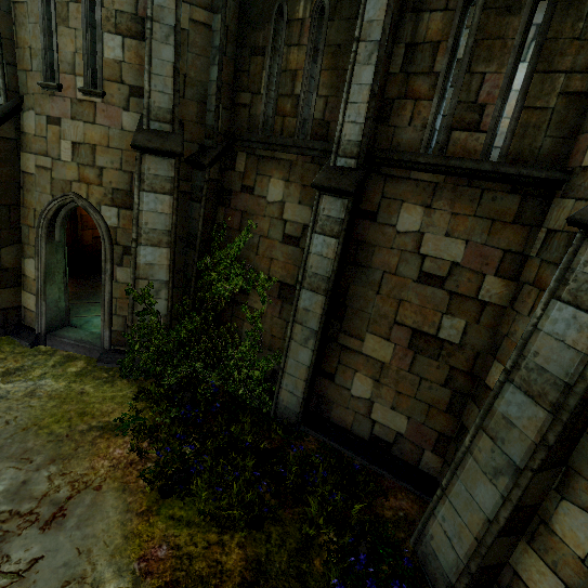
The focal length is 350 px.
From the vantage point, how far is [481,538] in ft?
14.3

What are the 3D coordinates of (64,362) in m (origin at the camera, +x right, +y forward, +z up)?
(-5.76, 8.81, -1.71)

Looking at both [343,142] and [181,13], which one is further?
[181,13]

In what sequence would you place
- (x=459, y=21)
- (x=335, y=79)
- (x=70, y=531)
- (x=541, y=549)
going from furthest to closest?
1. (x=335, y=79)
2. (x=459, y=21)
3. (x=70, y=531)
4. (x=541, y=549)

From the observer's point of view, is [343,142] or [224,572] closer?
[224,572]

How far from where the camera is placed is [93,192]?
8.06 meters

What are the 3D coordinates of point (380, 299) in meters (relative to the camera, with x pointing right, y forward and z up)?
(1.70, 6.76, -0.11)

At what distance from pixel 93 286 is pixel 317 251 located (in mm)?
10537

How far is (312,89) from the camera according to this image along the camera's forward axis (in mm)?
7169

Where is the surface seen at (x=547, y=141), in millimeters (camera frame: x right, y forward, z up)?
(3814, 5131, 2294)

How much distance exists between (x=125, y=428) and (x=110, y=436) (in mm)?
264

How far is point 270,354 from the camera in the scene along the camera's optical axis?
313 inches

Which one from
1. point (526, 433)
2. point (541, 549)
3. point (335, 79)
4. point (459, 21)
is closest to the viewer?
point (526, 433)

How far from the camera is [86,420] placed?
272 inches

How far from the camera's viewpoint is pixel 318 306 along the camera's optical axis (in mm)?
6911

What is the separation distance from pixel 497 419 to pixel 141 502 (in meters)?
5.40

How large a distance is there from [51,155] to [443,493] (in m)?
10.3

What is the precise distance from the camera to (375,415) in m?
7.09

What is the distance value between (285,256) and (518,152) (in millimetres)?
4649

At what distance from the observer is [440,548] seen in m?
4.97

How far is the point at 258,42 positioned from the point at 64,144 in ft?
16.1

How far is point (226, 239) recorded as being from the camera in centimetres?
865

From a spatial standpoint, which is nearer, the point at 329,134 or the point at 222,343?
the point at 329,134
